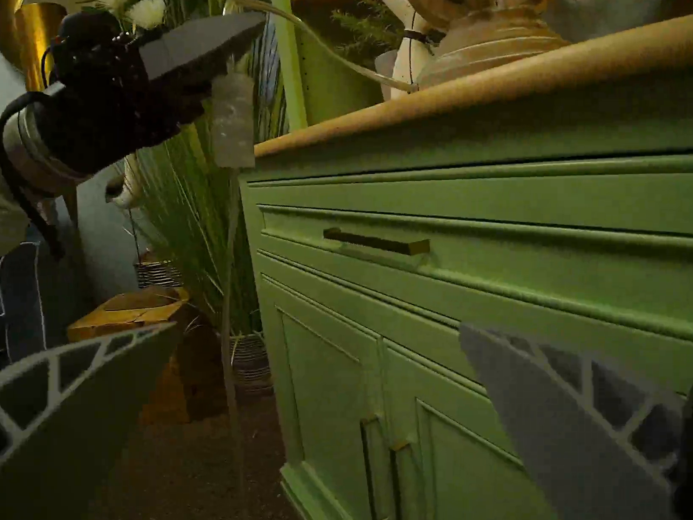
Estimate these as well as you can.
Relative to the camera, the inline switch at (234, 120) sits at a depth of 0.272 meters.
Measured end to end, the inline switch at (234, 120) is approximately 0.071 meters.
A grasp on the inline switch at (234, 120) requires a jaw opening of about 0.028 meters.
